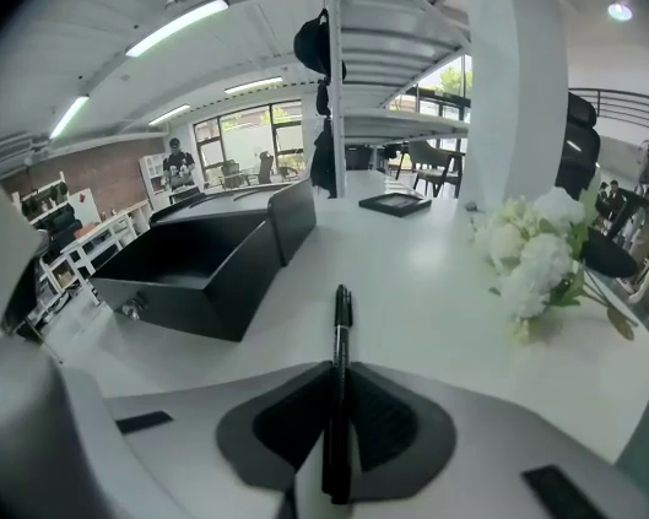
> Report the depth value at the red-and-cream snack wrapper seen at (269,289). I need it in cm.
not visible
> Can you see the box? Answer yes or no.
yes
